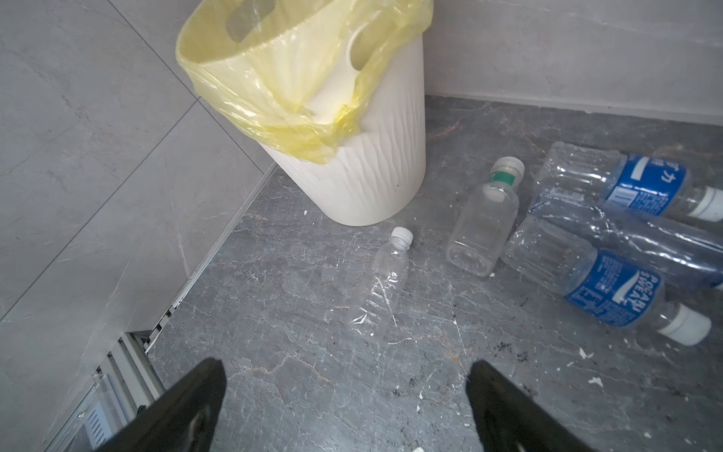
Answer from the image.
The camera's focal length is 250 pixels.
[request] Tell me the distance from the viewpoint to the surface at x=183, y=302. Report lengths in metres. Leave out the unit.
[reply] 0.511
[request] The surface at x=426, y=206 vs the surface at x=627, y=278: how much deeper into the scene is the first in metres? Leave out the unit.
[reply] 0.177
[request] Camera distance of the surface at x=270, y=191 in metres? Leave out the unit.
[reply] 0.565
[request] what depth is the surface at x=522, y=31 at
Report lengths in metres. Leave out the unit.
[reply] 0.384
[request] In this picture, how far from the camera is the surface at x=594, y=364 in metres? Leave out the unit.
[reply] 0.266
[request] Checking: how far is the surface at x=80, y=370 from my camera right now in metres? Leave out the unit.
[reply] 0.490
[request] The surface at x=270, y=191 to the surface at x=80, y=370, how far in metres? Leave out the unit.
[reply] 0.488
